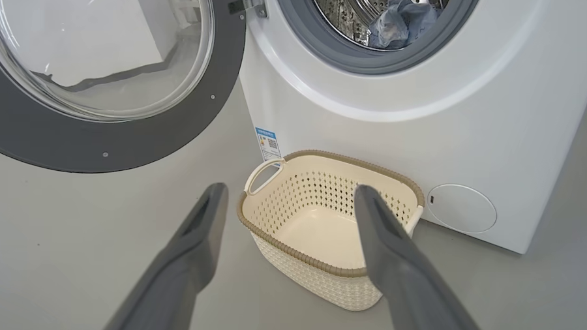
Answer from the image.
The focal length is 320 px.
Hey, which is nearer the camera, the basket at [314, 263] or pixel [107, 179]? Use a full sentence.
When the basket at [314, 263] and pixel [107, 179] are compared by distance to the camera, the closer is the basket at [314, 263].

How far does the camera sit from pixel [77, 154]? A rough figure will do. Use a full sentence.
From the lens, pixel [77, 154] is about 0.44 meters away.

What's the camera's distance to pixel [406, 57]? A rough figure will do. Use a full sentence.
The image puts pixel [406, 57] at a depth of 0.44 meters.

